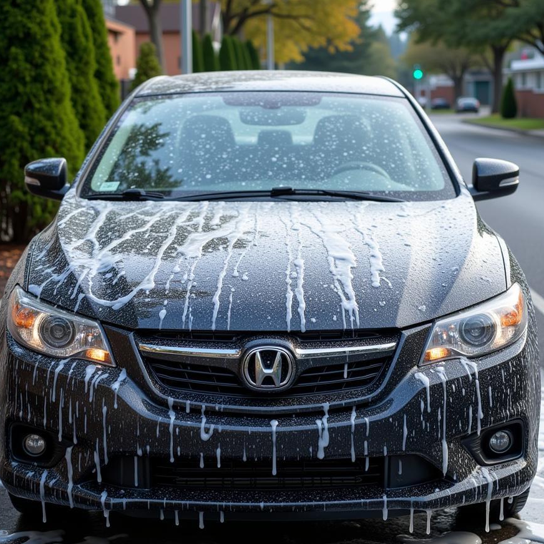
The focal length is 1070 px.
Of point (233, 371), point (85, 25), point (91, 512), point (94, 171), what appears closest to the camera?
point (233, 371)

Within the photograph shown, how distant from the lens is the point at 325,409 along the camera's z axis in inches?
123

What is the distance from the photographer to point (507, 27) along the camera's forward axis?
4273 centimetres

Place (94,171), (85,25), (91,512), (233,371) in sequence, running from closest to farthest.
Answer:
(233,371) < (91,512) < (94,171) < (85,25)

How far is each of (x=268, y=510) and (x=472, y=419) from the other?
2.20 ft

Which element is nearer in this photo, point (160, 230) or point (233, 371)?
point (233, 371)

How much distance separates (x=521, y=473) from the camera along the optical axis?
335 centimetres

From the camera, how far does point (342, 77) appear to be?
218 inches

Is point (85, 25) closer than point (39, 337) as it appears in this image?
No

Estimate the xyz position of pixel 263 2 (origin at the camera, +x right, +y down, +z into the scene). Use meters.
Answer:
(-0.39, -12.55, 50.08)

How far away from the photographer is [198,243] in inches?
147

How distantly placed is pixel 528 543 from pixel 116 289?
1614 millimetres

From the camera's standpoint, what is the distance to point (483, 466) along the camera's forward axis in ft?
10.8

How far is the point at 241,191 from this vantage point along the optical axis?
174 inches

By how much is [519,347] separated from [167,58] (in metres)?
73.1

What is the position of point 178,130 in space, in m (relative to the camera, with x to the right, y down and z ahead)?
(-0.43, -0.65, 4.92)

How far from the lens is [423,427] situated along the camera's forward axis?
10.4 ft

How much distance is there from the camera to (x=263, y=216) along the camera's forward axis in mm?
4067

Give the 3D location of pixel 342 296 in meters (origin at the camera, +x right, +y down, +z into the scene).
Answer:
(0.22, 0.07, 3.30)

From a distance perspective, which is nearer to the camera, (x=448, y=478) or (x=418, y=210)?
(x=448, y=478)

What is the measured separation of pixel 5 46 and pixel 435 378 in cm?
861

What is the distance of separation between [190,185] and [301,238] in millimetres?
895

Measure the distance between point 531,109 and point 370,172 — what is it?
2551 inches
